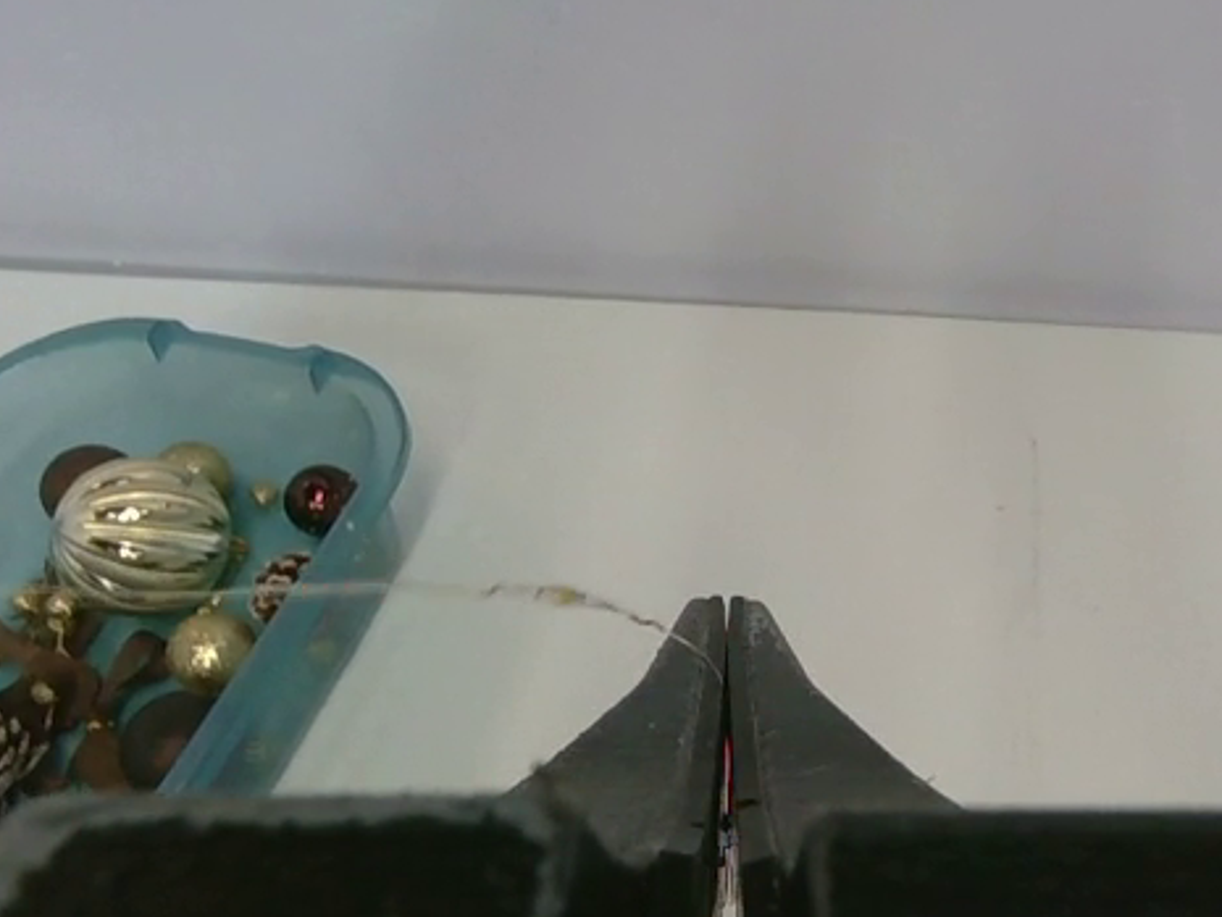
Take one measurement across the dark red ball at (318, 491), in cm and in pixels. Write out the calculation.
Physical size ≈ 3.4 cm
Opposite edges: (297, 524), (335, 467)
Size in the image = √((335 - 297)² + (524 - 467)²) = 69 px
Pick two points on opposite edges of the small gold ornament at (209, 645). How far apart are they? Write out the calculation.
Physical size ≈ 3.4 cm
Opposite edges: (184, 684), (229, 616)
Size in the image = √((229 - 184)² + (684 - 616)²) = 82 px
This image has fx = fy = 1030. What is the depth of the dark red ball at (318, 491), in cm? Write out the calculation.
Depth = focal length × physical size / size in the image = 1030 × 3.4 / 69 = 50.8 cm
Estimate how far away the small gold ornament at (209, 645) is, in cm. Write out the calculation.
Depth = focal length × physical size / size in the image = 1030 × 3.4 / 82 = 42.7 cm
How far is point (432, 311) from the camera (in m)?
0.64
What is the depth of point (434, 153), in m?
0.60
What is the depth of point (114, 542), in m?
0.46
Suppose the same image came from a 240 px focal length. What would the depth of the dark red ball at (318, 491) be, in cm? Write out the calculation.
Depth = focal length × physical size / size in the image = 240 × 3.4 / 69 = 11.8 cm
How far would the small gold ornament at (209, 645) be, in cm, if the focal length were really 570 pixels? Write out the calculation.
Depth = focal length × physical size / size in the image = 570 × 3.4 / 82 = 23.6 cm
